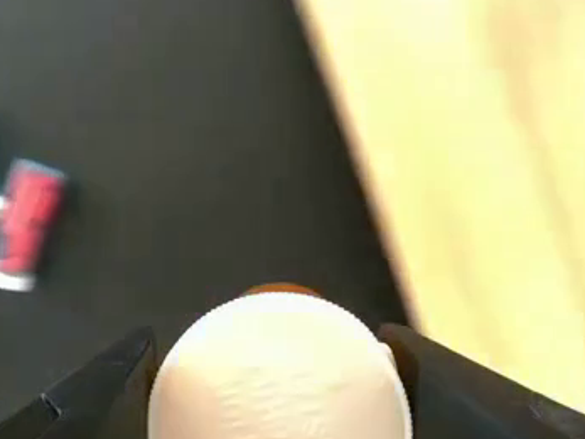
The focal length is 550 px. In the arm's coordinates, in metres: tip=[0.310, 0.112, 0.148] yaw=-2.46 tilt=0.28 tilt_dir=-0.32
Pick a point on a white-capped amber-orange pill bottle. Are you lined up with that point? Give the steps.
White-capped amber-orange pill bottle: pixel (280, 426)
Spot straight below the gripper: (283, 358)
Gap right in the picture ≈ 0.001 m
Gap up in the picture ≈ -0.006 m
Picture right, in the arm's axes = (cos(yaw), sin(yaw)) = (cos(-2.46), sin(-2.46)) = (-0.777, -0.630)
Picture up, in the arm's axes = (-sin(yaw), cos(yaw)) = (0.630, -0.777)
Move = gap right × picture right + gap up × picture up = 0.001 × (-0.777, -0.630) + (-0.006) × (0.630, -0.777) = (-0.005, 0.004) m
Target = tip + move = (0.310, 0.112) + (-0.005, 0.004) = (0.305, 0.116) m
Distance to move = √((-0.005)² + 0.004²) = 0.006 m
Lined up (within 0.02 m)? 0.006 < 0.02, so yes
